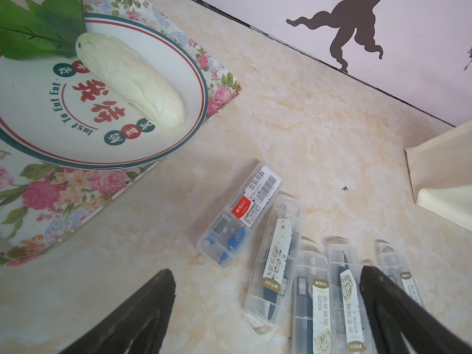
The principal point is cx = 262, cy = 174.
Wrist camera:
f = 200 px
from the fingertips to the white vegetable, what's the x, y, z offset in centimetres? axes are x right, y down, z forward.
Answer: (-15.7, -15.6, 9.8)
